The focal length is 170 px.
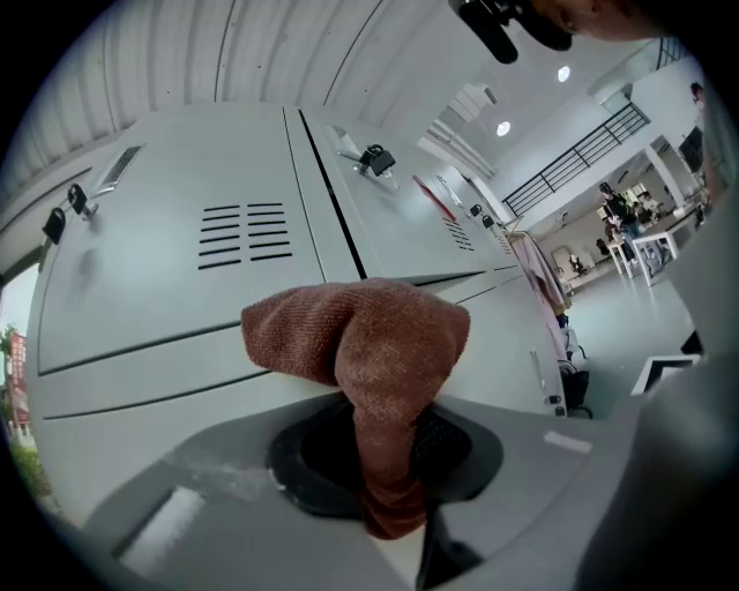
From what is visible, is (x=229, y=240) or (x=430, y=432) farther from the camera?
(x=229, y=240)

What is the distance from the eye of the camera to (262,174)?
13.3 centimetres

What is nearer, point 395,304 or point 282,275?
point 395,304

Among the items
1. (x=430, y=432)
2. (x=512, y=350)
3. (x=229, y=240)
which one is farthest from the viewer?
(x=512, y=350)

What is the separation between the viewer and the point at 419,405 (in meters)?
0.07

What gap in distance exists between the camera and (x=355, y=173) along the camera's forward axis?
6.46 inches

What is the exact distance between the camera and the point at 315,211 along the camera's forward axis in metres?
0.14

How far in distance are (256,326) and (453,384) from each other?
162mm

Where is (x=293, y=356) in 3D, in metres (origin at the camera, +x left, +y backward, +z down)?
(0.037, -0.075, 0.027)

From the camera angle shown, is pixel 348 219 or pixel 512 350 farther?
pixel 512 350

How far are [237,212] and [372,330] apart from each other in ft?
0.46

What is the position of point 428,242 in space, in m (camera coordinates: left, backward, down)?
(-0.063, -0.185, -0.063)

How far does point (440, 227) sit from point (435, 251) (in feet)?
0.21

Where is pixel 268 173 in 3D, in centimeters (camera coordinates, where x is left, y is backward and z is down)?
(10.4, -13.7, -12.5)

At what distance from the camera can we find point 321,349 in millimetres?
71

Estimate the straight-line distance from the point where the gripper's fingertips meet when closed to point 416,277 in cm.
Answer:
8.6

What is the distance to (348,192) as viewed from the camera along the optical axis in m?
0.15

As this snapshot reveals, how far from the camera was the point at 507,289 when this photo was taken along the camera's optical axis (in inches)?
11.97

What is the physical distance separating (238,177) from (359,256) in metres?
0.14

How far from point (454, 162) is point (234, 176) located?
5061mm

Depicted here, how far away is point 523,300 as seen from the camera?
1.129ft

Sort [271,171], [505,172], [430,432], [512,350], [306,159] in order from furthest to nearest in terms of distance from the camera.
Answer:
[505,172] > [512,350] > [306,159] > [271,171] > [430,432]

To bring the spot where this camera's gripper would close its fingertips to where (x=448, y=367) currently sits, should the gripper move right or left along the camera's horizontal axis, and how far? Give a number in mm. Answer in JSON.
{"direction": "right", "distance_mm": 25}

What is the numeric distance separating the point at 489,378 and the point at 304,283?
0.22 m

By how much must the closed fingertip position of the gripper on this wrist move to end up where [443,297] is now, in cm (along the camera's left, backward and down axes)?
(-7.0, -7.4, -5.5)

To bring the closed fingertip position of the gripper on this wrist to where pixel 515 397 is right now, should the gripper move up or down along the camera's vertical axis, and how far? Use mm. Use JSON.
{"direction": "down", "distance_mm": 91}

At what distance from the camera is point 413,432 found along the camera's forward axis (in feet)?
0.22
